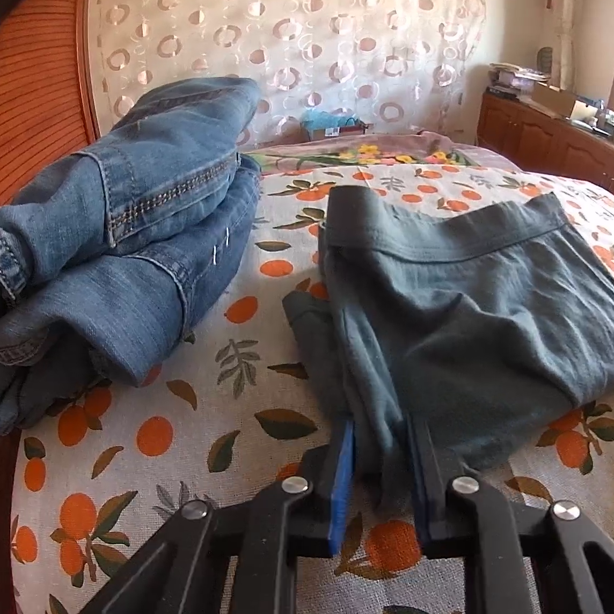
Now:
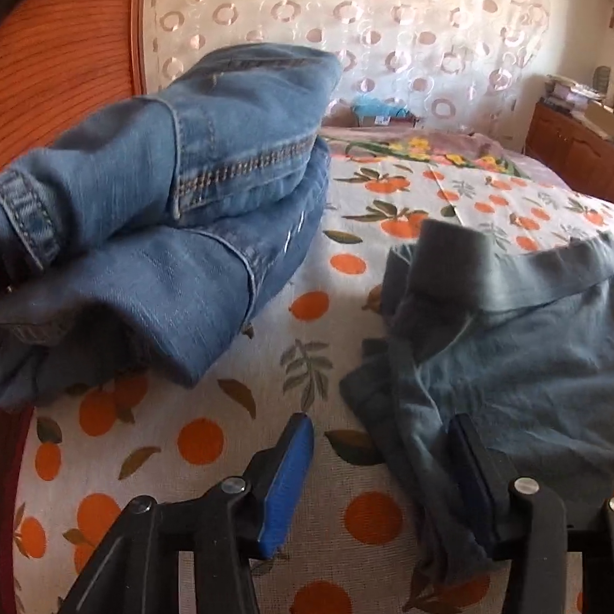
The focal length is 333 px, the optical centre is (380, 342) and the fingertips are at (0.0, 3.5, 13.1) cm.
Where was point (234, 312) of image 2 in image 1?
[166, 318]
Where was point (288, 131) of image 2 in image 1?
[201, 160]
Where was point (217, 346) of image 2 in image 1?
[154, 348]
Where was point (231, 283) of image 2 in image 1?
[161, 294]
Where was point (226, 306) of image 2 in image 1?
[159, 314]
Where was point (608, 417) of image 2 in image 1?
[543, 368]
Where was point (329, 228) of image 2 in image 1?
[260, 240]
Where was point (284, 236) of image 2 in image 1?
[209, 251]
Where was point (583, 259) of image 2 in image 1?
[497, 220]
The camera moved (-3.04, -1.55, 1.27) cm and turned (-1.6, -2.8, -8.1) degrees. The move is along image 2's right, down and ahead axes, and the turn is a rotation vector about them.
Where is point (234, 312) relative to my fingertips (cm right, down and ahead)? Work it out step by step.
Match in image 1: (166, 318)
Lens distortion: too large to triangulate
Depth by eye ≈ 11.9 cm
Right of the camera ≈ -5.6 cm
Down from the camera ≈ -1.2 cm
Offset = (right, down, depth) - fingertips = (-5.6, -1.2, 11.9) - (0.0, 3.5, 13.1) = (-5.6, -4.7, -1.2) cm
Between the fingers? no
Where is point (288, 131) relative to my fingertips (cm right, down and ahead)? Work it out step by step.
Match in image 1: (201, 160)
Lens distortion: too large to triangulate
Depth by eye ≈ 12.1 cm
Right of the camera ≈ -4.0 cm
Down from the camera ≈ -9.3 cm
Offset = (right, down, depth) - fingertips = (-4.0, -9.3, 12.1) - (0.0, 3.5, 13.1) = (-4.0, -12.8, -1.0) cm
Between the fingers? no
